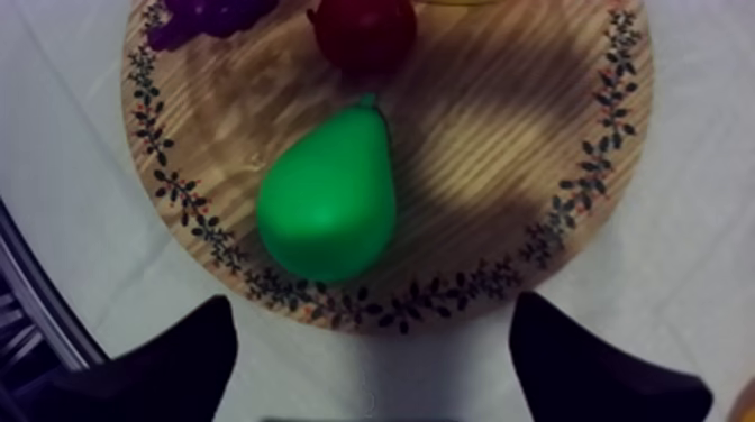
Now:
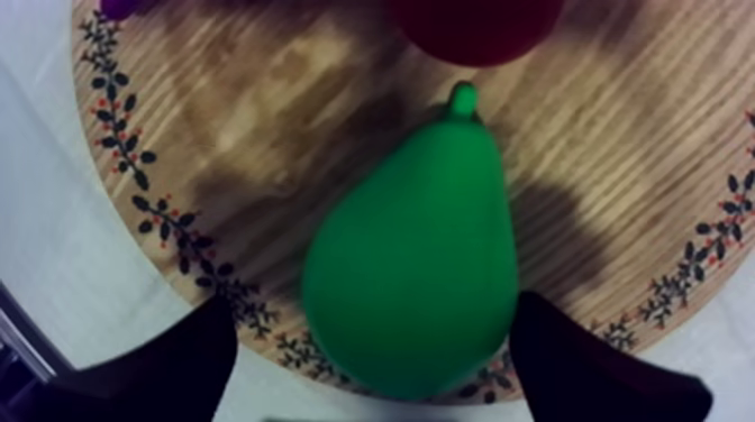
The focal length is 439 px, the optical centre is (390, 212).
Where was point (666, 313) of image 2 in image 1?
[546, 255]
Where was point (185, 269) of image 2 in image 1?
[185, 223]
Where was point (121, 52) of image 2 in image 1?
[156, 74]
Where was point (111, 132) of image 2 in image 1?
[144, 127]
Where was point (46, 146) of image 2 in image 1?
[93, 140]
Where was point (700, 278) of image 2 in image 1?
[572, 225]
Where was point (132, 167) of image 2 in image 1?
[156, 150]
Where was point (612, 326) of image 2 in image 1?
[498, 264]
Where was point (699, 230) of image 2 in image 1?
[562, 186]
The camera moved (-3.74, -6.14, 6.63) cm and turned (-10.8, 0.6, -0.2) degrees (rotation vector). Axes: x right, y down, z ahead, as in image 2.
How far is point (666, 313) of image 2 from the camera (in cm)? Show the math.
In image 1: (546, 255)
Lens distortion: too large to triangulate
Estimated depth ≈ 15.6 cm
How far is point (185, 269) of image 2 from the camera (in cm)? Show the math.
In image 1: (185, 223)
Lens distortion: too large to triangulate
Estimated depth ≈ 16.5 cm
